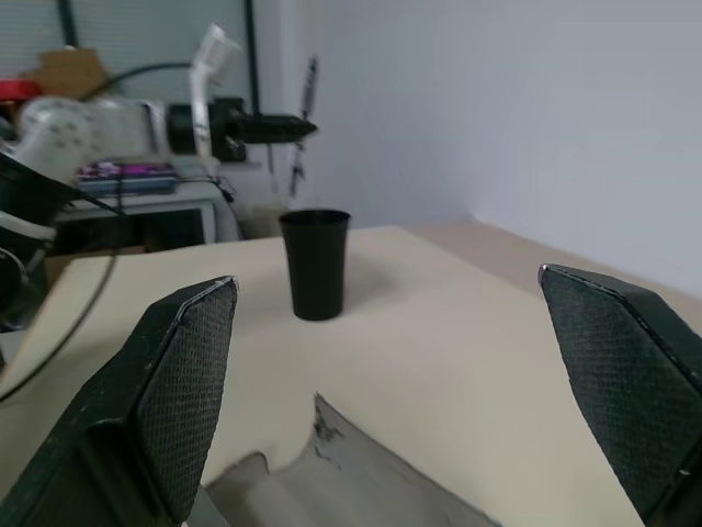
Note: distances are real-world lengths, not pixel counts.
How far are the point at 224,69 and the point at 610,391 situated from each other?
42.1cm

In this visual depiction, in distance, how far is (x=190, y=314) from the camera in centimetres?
7.4

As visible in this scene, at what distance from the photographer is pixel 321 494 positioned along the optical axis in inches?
10.47

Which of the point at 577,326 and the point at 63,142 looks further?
the point at 63,142

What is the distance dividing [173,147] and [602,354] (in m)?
0.427

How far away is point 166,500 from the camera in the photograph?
6.3 centimetres

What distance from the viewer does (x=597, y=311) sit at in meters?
0.078

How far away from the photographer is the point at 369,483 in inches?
10.50

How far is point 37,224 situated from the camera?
1.184 feet

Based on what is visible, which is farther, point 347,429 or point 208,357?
point 347,429

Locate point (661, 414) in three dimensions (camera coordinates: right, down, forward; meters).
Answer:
(0.046, 0.022, 0.063)

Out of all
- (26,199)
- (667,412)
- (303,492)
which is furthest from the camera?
(26,199)

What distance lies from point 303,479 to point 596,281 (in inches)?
9.90

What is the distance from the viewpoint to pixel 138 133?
0.405 meters

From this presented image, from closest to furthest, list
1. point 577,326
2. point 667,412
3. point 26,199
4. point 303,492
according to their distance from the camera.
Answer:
point 667,412 < point 577,326 < point 303,492 < point 26,199

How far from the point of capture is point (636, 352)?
6.8 cm

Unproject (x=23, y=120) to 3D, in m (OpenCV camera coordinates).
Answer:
(-0.273, -0.119, 0.359)

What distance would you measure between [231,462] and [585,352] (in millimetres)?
277

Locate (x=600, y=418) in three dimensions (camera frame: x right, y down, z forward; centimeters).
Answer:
(4.6, 2.8, 7.7)

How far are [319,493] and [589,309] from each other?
239 millimetres

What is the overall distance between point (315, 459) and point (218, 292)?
0.240 meters

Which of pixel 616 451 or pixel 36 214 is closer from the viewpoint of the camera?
pixel 616 451

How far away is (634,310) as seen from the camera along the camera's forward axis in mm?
70
